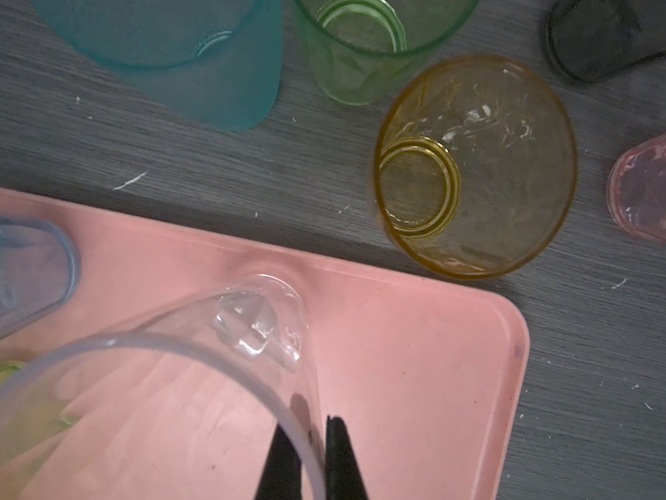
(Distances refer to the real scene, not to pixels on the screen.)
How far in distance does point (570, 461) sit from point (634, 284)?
13.0cm

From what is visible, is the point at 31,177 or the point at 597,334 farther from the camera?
the point at 597,334

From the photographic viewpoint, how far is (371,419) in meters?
0.23

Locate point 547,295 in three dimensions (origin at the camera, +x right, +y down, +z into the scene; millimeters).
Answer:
(152, 30, 234)

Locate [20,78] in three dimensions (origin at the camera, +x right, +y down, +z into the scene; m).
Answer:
(-0.195, -0.101, 0.202)

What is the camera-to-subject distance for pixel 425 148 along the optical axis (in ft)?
0.71

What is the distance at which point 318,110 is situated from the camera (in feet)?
0.70

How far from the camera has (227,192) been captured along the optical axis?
0.21m

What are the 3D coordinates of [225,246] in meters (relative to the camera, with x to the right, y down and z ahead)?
(-0.071, -0.002, 0.215)

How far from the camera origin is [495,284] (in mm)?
231

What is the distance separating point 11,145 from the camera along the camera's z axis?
0.673ft

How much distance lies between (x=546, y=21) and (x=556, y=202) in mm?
152

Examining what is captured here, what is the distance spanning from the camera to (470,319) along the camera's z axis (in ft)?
0.75

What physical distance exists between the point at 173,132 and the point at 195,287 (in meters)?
0.10

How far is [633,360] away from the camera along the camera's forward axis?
24.2cm

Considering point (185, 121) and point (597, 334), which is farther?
point (597, 334)

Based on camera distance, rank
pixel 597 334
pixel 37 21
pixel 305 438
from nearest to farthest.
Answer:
pixel 305 438 < pixel 37 21 < pixel 597 334

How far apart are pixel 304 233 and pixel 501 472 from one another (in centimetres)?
21.8

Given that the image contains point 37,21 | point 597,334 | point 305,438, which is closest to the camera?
point 305,438

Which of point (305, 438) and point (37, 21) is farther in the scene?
point (37, 21)

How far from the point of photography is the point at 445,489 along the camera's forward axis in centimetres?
24.0

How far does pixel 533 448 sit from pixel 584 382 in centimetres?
5.8

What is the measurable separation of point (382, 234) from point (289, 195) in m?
0.07
